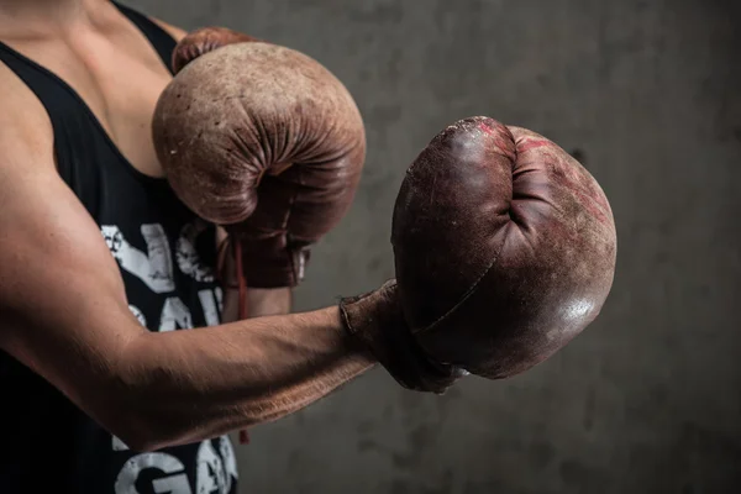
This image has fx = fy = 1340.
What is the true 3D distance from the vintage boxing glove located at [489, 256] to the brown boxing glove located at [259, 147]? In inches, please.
The distance is about 12.3 inches.
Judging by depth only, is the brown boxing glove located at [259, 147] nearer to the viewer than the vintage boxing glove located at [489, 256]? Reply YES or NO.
NO
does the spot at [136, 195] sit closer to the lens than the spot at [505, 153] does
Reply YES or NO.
NO
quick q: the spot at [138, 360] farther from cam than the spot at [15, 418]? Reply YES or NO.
NO
